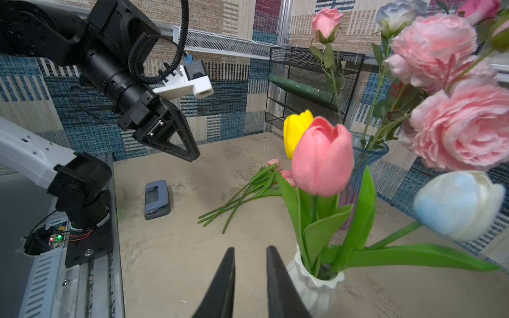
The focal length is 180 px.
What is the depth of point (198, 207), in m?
0.49
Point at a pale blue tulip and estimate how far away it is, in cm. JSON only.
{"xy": [458, 202], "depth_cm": 10.8}
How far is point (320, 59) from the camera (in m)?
0.42
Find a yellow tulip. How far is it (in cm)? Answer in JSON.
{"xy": [297, 123], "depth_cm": 16.3}
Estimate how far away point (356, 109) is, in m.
0.65
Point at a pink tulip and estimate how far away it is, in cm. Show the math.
Location: (322, 162)
Opposite edges: (310, 193), (337, 125)
Span in pixels = √((337 − 310)² + (193 − 125)²) = 73 px
True span ≈ 4.3 cm
Depth = focal length × true span ÷ span in pixels = 180 × 4.3 ÷ 73 = 10.6 cm
